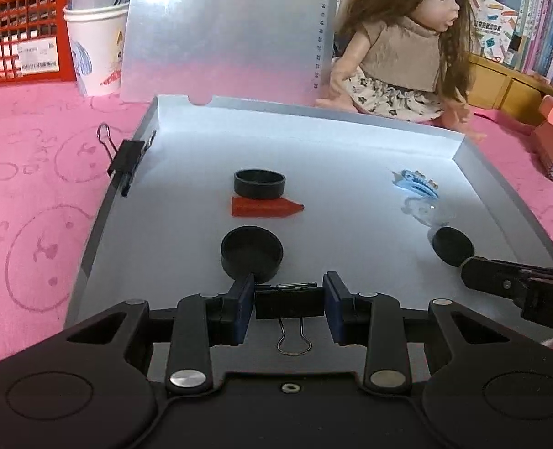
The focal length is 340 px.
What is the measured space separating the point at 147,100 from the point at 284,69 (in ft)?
0.478

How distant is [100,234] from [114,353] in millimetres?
108

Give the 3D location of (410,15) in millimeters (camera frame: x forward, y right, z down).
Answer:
(301, 146, -227)

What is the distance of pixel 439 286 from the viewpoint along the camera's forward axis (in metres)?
0.201

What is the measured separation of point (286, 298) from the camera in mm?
135

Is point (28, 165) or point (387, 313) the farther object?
point (28, 165)

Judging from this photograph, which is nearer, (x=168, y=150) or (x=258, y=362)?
(x=258, y=362)

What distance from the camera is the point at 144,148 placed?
22.5cm

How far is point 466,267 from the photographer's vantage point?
199 millimetres

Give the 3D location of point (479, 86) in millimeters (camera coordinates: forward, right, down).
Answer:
(441, 324, -216)

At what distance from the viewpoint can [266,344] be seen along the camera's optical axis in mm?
161

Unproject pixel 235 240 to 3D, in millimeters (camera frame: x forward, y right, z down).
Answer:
(191, -23, 9)

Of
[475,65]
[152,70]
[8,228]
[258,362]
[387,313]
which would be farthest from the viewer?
[475,65]

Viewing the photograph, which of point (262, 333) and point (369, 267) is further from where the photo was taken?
point (369, 267)

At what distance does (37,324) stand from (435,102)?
1.453 ft

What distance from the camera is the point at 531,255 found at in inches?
8.58

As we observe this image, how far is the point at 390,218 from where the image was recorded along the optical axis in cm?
23.9

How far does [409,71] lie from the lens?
34.6 cm

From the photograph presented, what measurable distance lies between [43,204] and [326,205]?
0.659 feet

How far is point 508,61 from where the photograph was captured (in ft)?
1.362

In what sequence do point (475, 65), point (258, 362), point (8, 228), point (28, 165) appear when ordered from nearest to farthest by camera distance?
point (258, 362) → point (8, 228) → point (28, 165) → point (475, 65)

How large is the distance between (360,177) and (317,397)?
22.9 cm

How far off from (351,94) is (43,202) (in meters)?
0.331
